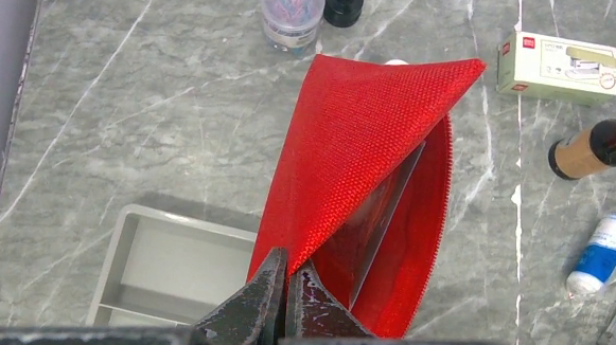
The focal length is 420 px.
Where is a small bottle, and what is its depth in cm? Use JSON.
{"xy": [609, 145], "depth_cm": 36.7}
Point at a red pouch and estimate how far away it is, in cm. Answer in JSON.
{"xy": [364, 116], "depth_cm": 13.3}
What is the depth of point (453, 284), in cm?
40.8
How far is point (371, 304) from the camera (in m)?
0.193
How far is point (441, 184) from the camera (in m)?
0.167
